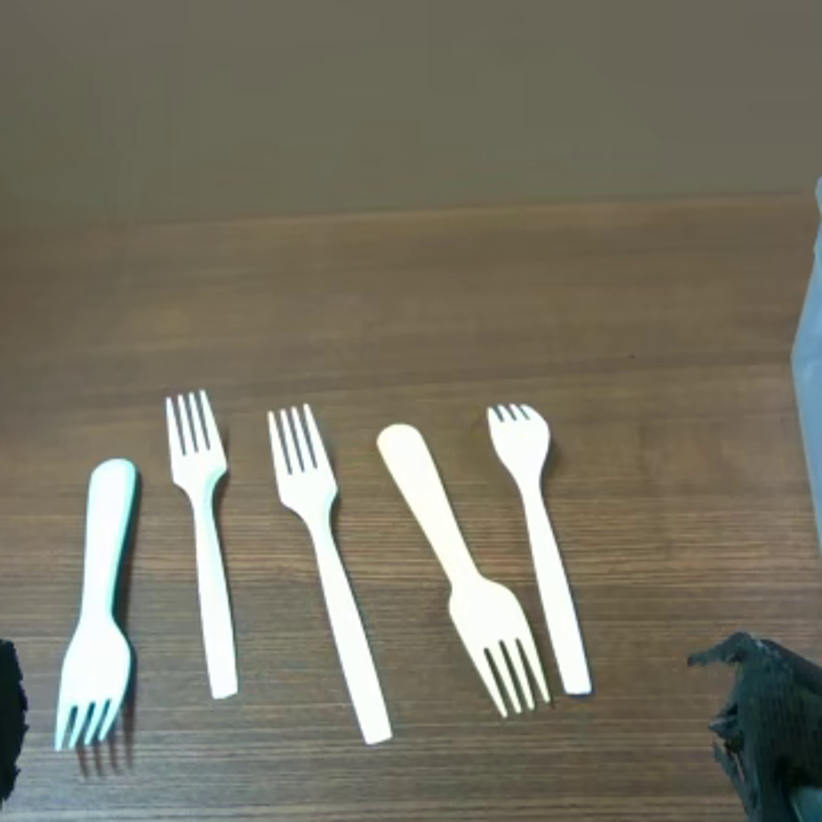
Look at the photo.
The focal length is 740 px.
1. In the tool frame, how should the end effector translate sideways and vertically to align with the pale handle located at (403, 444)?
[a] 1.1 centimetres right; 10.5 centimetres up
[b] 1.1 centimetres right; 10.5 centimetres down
[b] 1.1 centimetres right; 10.5 centimetres down
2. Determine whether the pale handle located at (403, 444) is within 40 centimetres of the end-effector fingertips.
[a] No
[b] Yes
[b] Yes
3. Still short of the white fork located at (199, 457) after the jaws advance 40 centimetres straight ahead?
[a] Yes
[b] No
[b] No
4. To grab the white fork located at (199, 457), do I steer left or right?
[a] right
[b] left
[b] left
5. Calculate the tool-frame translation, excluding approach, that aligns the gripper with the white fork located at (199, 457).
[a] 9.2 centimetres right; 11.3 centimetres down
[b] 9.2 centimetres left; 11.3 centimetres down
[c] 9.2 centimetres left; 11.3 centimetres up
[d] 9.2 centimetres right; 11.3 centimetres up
[b] 9.2 centimetres left; 11.3 centimetres down
